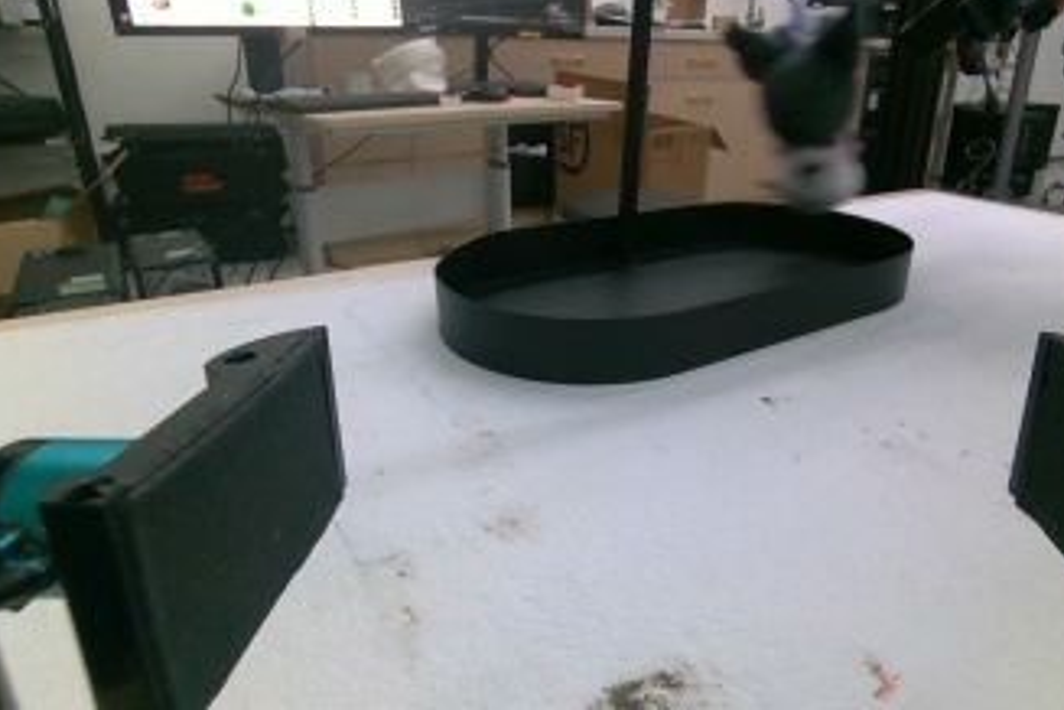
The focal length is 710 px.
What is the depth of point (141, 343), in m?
0.338
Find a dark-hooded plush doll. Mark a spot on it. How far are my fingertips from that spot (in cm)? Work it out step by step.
Where the fingertips would meet: pixel (665, 366), depth: about 11.4 cm
Dark-hooded plush doll: pixel (798, 60), depth: about 41.5 cm
Ahead = object depth - fingertip depth = 41.5 - 11.4 = 30.1 cm
Right of the fingertips: about 10.4 cm
Down from the fingertips: about -16.0 cm
Distance = sqrt(ahead^2 + right^2 + down^2) = sqrt(30.1^2 + 10.4^2 + (-16.0)^2) = 35.6 cm
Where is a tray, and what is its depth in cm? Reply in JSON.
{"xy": [606, 301], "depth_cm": 40.1}
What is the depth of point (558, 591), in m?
0.190
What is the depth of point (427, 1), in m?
1.781
